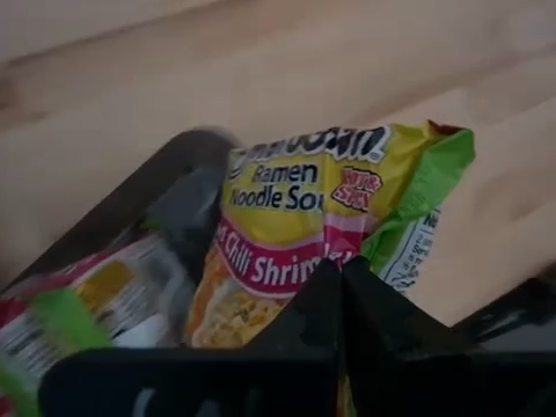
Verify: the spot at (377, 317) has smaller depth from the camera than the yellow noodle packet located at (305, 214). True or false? True
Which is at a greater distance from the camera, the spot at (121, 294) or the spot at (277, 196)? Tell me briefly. The spot at (121, 294).
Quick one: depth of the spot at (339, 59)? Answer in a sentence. Its depth is about 0.322 m.
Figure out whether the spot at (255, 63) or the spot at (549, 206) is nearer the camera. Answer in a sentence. The spot at (255, 63) is closer.
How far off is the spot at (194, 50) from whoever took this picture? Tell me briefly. About 0.301 m from the camera.
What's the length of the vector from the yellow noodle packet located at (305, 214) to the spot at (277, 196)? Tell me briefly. About 0.016 m, straight-line.
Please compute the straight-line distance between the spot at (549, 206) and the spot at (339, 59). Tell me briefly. Roughly 0.264 m.
